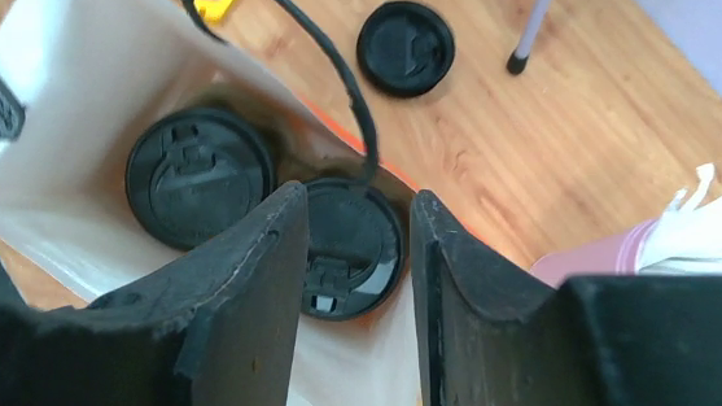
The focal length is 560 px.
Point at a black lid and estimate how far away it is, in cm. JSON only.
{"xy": [355, 231], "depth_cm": 33.2}
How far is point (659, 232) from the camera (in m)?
0.395
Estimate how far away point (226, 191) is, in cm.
33.0
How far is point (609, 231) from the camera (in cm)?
55.8
